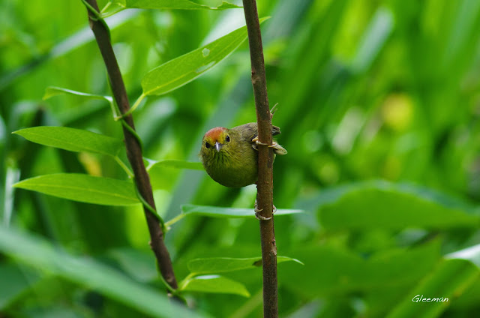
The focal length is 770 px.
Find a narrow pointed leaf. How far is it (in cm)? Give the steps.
Pixel: (191, 64)
Opposite edges: (143, 91), (266, 18)
Size in the image = sqrt((266 - 143)^2 + (91 - 18)^2) = 143 px
True size: about 8.1 cm
Depth = focal length * true size / size in the image = 770 * 8.1 / 143 = 43.6 cm
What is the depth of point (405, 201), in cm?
69.6
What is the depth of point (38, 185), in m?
0.442
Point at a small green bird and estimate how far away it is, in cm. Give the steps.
Pixel: (234, 154)
Opposite edges: (203, 165), (280, 132)
Size in the image = sqrt((280 - 203)^2 + (165 - 132)^2) = 84 px
True size: about 5.5 cm
Depth = focal length * true size / size in the image = 770 * 5.5 / 84 = 50.4 cm
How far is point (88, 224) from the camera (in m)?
0.745
